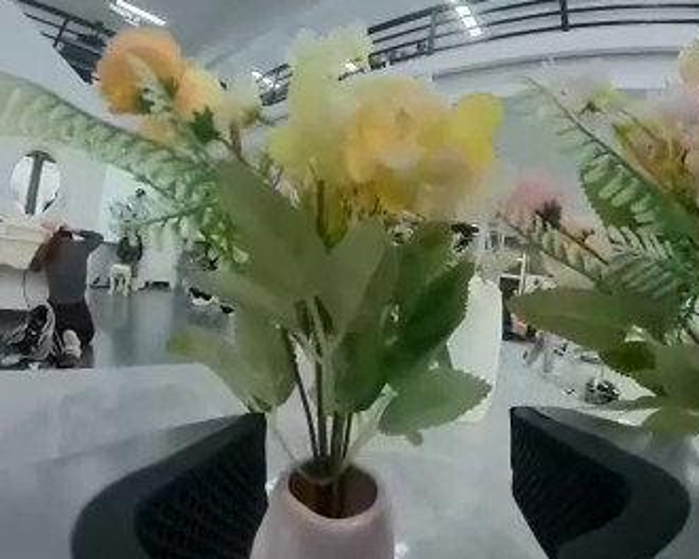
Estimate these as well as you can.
### What's the distance between the spot at pixel 282,20 and the spot at pixel 198,5 in m? Roughly is fine.
1.7 m

### What's the distance between the spot at pixel 185,34 and the spot at pixel 185,45 in m? Roughly is fine.
0.3 m

### What's the distance between the spot at pixel 195,39 and the spot at pixel 450,66 in m? Roughly is fine.
6.5 m

### Which one's nearer, the spot at pixel 450,66 or the spot at pixel 185,45?
the spot at pixel 450,66

### How far is the spot at pixel 606,3 from me, looking through this camera in m? Roughly is fine.
1.6 m

### the depth at the spot at pixel 198,5 in m? Roughly is fine.
4.8 m

### What depth does the camera see the spot at pixel 195,39 at in m? Roughly is fine.
5.7 m

